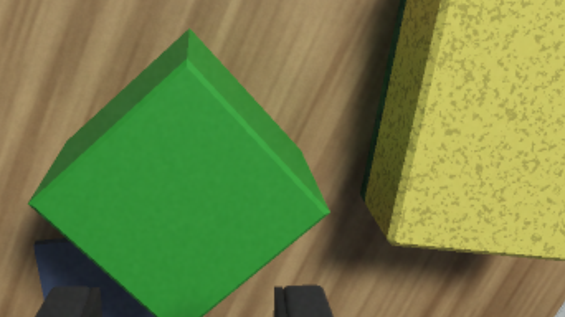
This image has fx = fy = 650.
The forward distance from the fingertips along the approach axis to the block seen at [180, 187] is 5.0 centimeters.
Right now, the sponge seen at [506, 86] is 11.9 centimeters from the gripper tips.
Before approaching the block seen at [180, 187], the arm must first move 0.5 centimeters to the left and 0.5 centimeters up.
